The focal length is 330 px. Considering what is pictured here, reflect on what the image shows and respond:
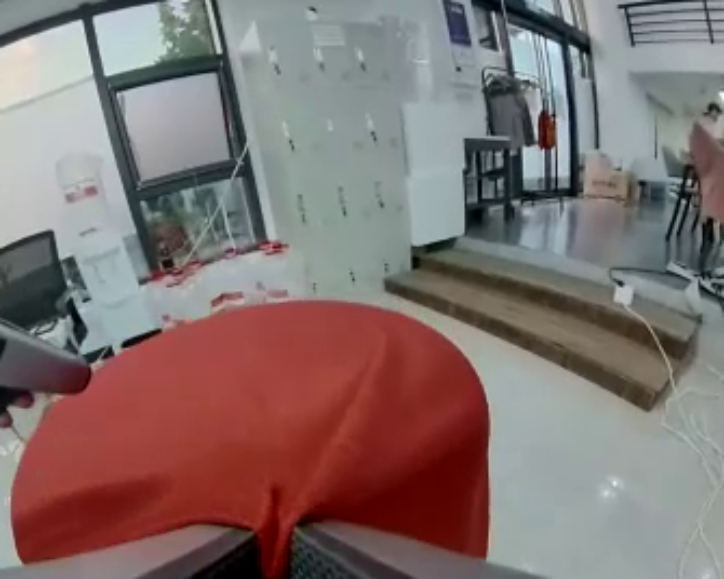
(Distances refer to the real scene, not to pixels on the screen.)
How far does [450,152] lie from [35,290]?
2775 millimetres

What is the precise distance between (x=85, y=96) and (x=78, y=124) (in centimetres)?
21.3

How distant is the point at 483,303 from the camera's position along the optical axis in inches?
73.31

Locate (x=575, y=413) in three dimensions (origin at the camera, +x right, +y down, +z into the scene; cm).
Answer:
(82.4, 41.9, 111.7)

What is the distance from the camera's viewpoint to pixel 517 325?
5.255 ft

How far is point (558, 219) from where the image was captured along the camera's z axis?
10.095 ft

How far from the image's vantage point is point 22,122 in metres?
1.48

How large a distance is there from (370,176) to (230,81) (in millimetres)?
1299

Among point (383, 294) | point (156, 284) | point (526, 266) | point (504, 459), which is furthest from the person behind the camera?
point (383, 294)

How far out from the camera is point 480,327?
177.6 cm

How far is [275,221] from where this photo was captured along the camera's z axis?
2.27 meters

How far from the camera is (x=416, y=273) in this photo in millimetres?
2445

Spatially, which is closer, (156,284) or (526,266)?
(156,284)

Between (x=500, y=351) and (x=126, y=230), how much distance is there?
8.267ft

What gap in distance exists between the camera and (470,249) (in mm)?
2540

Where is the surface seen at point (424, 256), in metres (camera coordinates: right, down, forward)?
(0.469, -0.254, 2.541)

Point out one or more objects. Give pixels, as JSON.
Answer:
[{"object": "tablecloth", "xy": [282, 411]}]

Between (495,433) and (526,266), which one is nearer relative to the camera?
(495,433)
